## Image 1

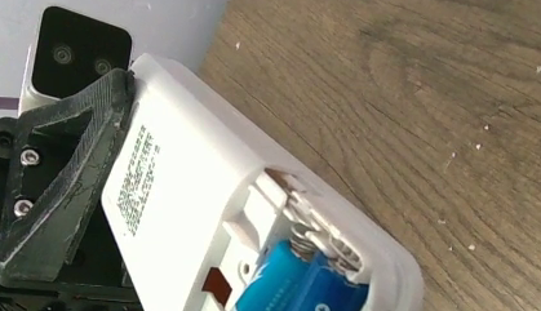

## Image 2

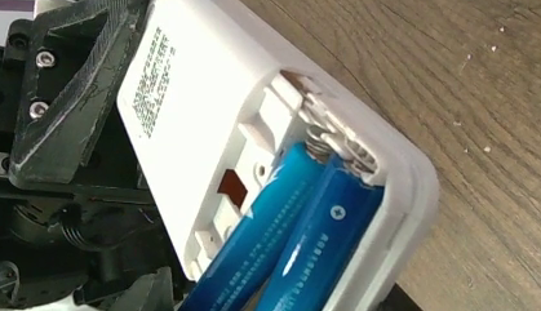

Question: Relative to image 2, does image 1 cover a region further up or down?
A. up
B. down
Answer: A

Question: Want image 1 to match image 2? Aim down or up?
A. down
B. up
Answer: A

